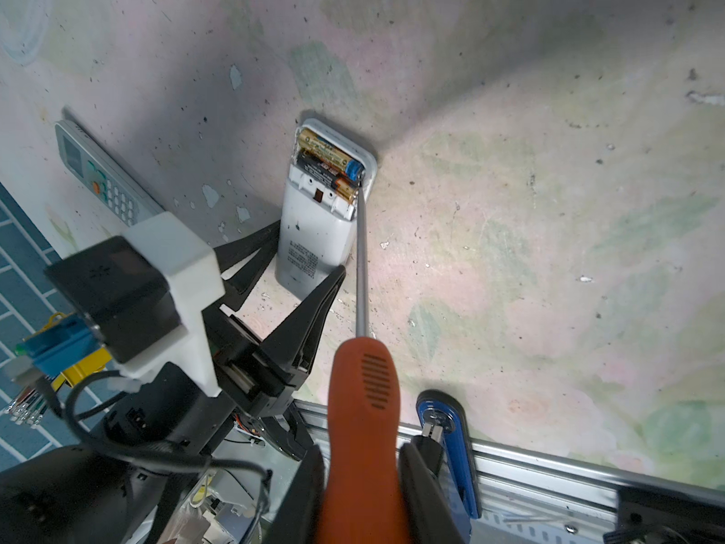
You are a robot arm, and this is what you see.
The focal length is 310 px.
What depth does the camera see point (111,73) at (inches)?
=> approximately 9.8 inches
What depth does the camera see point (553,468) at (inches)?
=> approximately 9.5 inches
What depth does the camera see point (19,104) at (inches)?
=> approximately 13.2 inches
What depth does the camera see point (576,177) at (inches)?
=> approximately 5.7 inches
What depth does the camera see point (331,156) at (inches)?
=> approximately 7.1 inches
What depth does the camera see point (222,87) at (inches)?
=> approximately 8.2 inches
